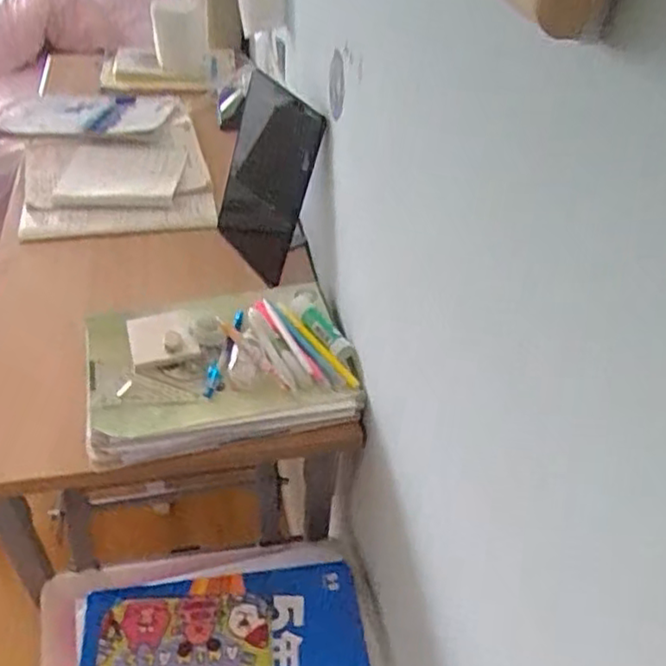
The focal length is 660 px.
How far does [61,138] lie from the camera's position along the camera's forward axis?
115.8cm

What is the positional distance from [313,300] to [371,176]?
174 millimetres

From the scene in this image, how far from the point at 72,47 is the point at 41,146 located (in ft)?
3.275

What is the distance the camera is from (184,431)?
0.694 metres

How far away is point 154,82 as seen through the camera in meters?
1.361

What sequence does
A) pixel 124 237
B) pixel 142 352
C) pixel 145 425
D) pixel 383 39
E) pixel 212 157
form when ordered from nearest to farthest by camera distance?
pixel 383 39
pixel 145 425
pixel 142 352
pixel 124 237
pixel 212 157

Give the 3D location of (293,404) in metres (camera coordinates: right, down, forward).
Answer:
(-0.043, 0.078, 0.715)

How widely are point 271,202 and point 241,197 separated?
10.4 cm

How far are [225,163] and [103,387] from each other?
52.9 centimetres

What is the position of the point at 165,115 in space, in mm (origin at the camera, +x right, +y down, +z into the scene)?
(-317, -412, 1252)

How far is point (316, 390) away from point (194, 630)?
0.288m

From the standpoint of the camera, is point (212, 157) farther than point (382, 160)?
Yes

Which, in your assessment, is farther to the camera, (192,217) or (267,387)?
(192,217)

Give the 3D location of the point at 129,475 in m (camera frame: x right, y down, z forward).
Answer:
(-0.222, 0.155, 0.718)

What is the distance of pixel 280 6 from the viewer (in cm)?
109.5

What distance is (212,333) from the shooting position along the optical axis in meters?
0.787

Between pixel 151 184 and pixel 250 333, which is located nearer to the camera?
pixel 250 333

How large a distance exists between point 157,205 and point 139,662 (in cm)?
65.7

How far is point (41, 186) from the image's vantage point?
102.9cm

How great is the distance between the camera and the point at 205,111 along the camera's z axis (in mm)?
1296

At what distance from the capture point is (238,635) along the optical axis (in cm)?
70.8

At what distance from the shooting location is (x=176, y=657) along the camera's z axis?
0.684 meters

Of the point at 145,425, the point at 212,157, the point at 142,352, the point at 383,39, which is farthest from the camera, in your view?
the point at 212,157
